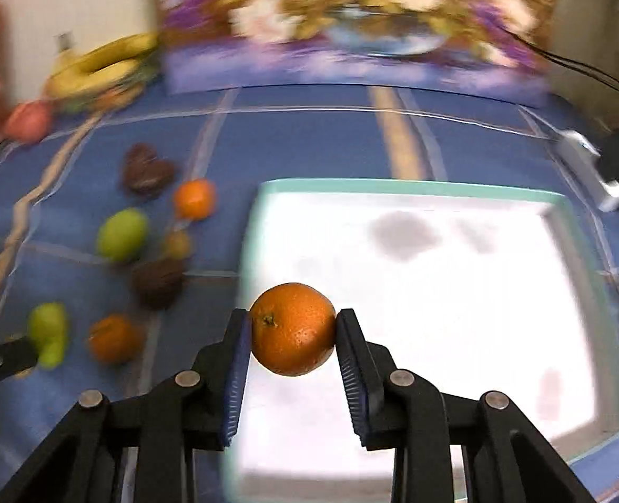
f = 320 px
What's the depth to point 59,110? No need to be exact. Spell it out.
fifteen inches
How far is point 503,204 from where the picture was taken? No need to be exact. Spell it out.
ten inches
Point 507,102 from point 503,204, distance? No need to be exact. Spell it out.
ten inches
Who's closer to the camera, point 429,189 or point 507,102?
point 429,189
